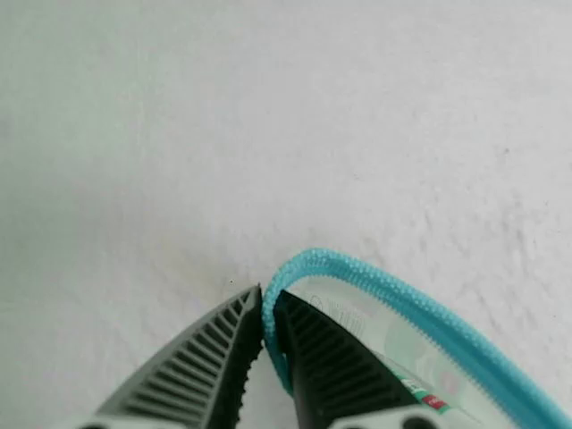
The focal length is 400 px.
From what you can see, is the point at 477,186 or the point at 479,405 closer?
the point at 479,405

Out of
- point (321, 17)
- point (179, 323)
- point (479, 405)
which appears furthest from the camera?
point (321, 17)

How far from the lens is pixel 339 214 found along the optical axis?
32.3 cm

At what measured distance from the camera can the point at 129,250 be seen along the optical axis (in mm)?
312

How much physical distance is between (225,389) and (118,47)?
340mm

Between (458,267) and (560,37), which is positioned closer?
(458,267)

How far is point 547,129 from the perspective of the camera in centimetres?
34.6

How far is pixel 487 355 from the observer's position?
0.267 m

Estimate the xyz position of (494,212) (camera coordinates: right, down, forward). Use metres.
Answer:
(0.168, -0.001, 0.328)

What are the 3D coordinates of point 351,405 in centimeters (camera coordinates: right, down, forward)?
(1.3, 3.9, 8.4)

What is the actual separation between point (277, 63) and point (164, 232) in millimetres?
173

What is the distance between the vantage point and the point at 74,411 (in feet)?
0.944

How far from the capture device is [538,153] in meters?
0.340

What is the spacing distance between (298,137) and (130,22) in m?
0.179

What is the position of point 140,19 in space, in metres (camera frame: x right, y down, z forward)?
(-0.127, -0.170, 0.354)

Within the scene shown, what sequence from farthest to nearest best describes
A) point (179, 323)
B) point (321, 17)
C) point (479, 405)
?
point (321, 17) > point (179, 323) > point (479, 405)

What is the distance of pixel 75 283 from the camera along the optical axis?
306 mm

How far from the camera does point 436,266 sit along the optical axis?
317 millimetres

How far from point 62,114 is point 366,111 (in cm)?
25.3

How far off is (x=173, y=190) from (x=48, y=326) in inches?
5.31

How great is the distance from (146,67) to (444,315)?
0.306 meters

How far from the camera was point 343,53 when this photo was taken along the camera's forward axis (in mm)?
354

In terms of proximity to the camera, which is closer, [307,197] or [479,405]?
[479,405]
